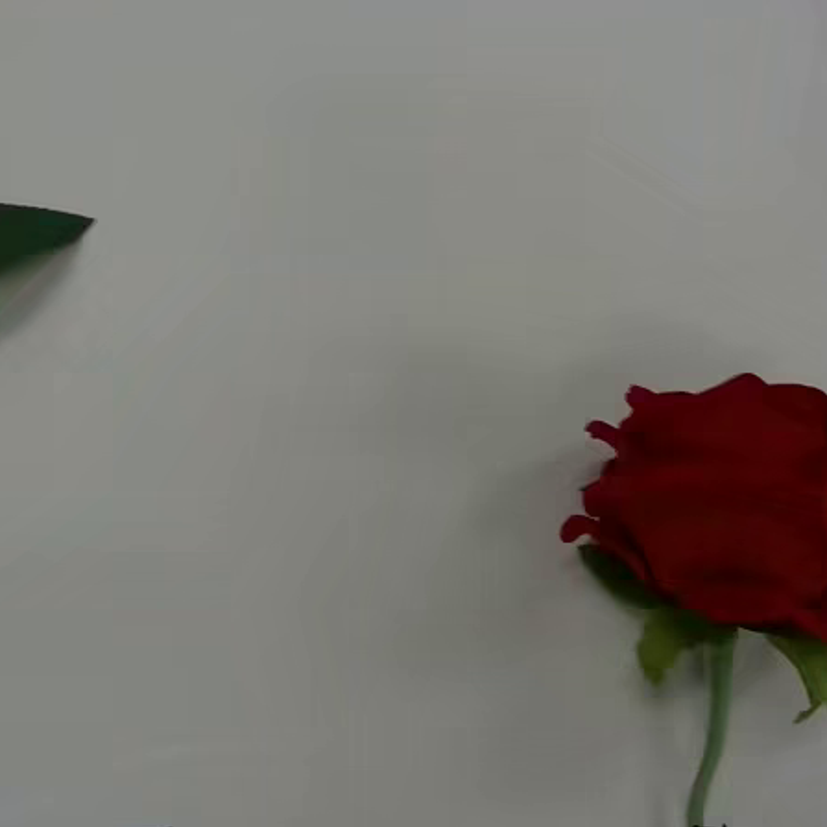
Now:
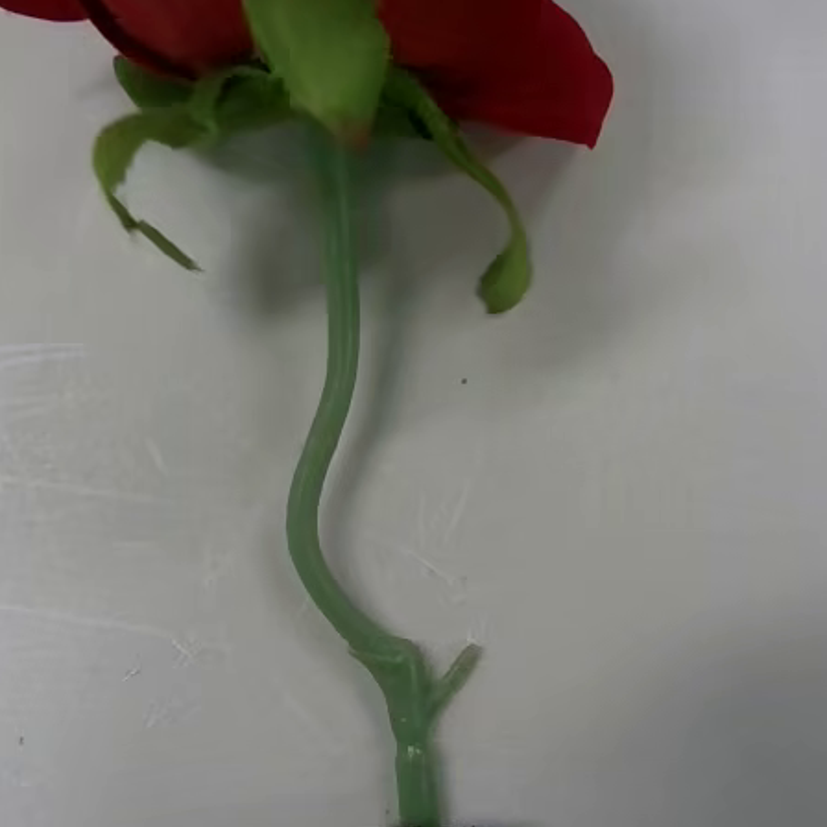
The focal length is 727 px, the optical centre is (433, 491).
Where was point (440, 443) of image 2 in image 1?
[765, 773]
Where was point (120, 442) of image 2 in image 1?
[616, 737]
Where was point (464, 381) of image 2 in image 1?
[779, 743]
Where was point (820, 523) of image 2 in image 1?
out of view
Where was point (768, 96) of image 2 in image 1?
out of view
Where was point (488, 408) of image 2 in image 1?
[789, 760]
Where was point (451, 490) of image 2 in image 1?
[768, 799]
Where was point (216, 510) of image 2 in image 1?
[658, 785]
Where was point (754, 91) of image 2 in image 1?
out of view
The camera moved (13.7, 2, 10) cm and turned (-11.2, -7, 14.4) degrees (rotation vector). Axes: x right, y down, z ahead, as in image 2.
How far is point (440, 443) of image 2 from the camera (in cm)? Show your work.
In image 1: (765, 773)
Lens distortion: small
With the camera's turn undone = (765, 773) rotated by (11.2, 7, -14.4) degrees = (906, 531)
Disparity in x = 906 - 440 = 466 px
Pixels from centre = 906 - 433 = 473 px
Depth = (focal length × move right - pixels from centre × move ahead) / disparity = (727 × 13.7 - 473 × 10) / 466 = (9959.9 - 4730) / 466 = 5229.9 / 466 = 11.2 cm
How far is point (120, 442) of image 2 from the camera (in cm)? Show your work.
In image 1: (616, 737)
Lens distortion: small
With the camera's turn undone = (616, 737) rotated by (11.2, 7, -14.4) degrees = (743, 531)
Disparity in x = 743 - 120 = 623 px
Pixels from centre = 743 - 433 = 310 px
Depth = (focal length × move right - pixels from centre × move ahead) / disparity = (727 × 13.7 - 310 × 10) / 623 = (9959.9 - 3100) / 623 = 6859.9 / 623 = 11.0 cm
